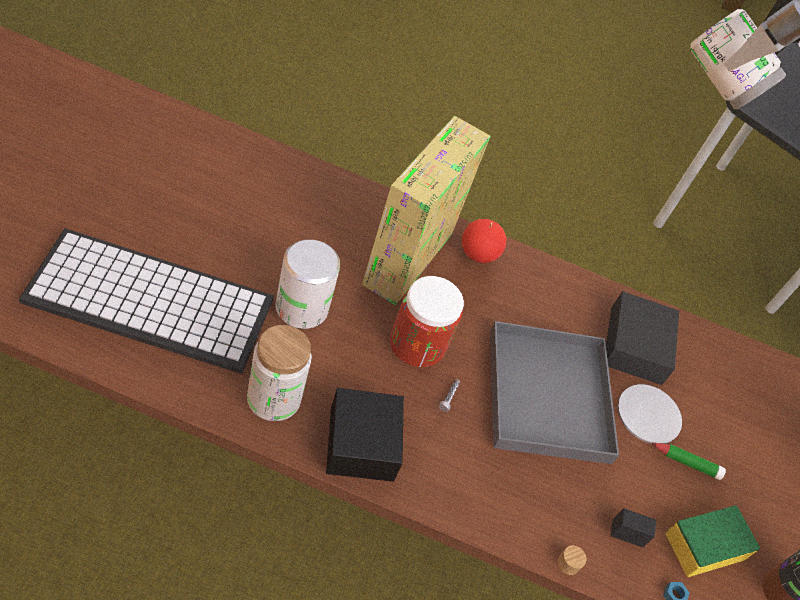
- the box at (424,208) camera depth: 1.17 m
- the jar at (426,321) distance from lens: 1.19 m
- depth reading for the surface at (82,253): 1.24 m
